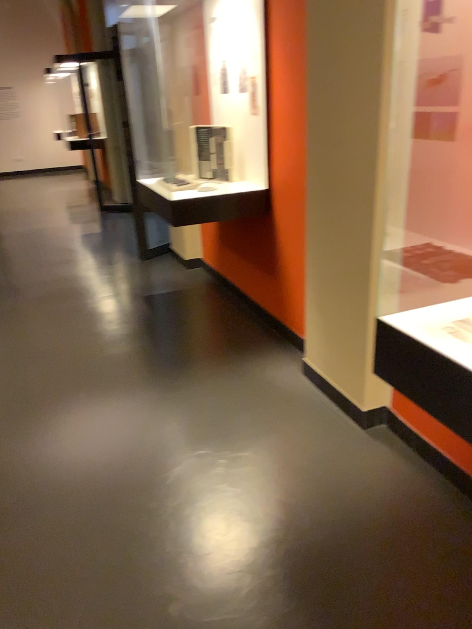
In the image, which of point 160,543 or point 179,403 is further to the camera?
point 179,403

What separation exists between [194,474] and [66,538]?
52cm

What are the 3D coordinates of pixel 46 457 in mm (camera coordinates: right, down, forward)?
(-806, 640, 2227)

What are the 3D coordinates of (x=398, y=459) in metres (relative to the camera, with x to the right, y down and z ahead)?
(0.66, 0.61, 2.10)

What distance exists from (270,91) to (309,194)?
0.84m

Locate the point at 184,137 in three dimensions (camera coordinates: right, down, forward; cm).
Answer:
(-34, -115, 352)

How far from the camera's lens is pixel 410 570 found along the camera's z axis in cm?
162

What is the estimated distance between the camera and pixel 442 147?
5.43ft

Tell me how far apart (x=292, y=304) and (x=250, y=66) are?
1336 mm

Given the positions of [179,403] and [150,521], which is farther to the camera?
[179,403]

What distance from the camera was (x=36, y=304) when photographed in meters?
4.00

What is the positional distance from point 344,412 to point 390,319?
1.32 meters

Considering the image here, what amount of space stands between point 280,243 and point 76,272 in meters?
2.43

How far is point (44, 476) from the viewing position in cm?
211

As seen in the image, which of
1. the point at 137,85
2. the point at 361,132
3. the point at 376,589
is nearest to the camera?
the point at 376,589

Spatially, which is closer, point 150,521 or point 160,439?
point 150,521

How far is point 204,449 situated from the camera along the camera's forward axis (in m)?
2.23

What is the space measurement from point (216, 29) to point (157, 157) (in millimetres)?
1667

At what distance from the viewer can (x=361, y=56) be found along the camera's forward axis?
1808 mm

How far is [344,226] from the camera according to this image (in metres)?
2.12

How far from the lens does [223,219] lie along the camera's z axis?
121 inches

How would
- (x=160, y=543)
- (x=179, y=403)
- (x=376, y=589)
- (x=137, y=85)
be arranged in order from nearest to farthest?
(x=376, y=589), (x=160, y=543), (x=179, y=403), (x=137, y=85)

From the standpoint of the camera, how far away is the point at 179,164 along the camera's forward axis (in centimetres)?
364
